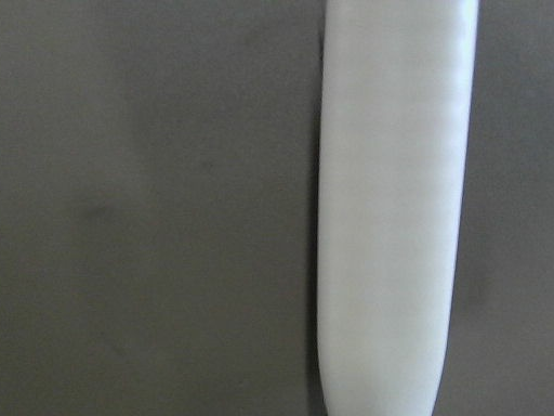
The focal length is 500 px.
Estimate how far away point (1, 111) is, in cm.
22.9
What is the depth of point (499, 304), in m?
0.23
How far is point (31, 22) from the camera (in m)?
0.22
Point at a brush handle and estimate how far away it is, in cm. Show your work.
Location: (397, 216)
Edge pixels: (318, 252), (454, 263)
Size in pixels = √((454 − 318)² + (263 − 252)²) = 136 px
Actual size ≈ 5.3 cm
Distance = focal length × actual size / size in pixels = 500 × 5.3 / 136 = 19.5 cm
